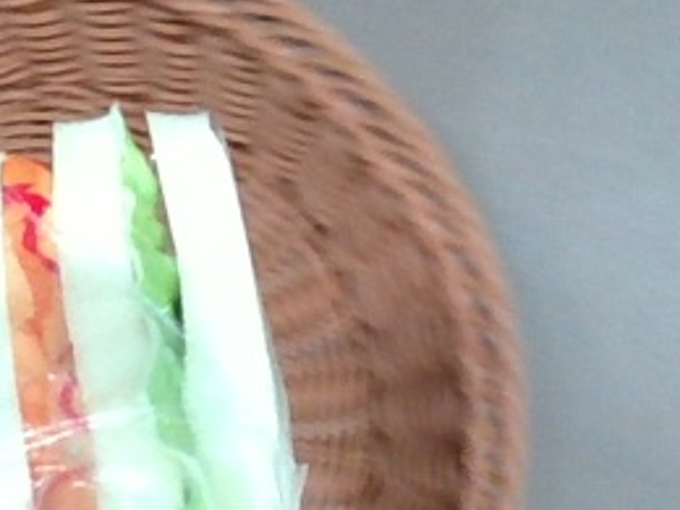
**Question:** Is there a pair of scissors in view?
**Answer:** No, there are no scissors in view.

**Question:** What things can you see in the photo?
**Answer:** Wrapped sandwiches, a brown woven basket and a grey surface

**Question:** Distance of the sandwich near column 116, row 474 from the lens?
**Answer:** approximately 12.9 centimeters

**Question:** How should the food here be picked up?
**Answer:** Gently, without squashing the soft bread

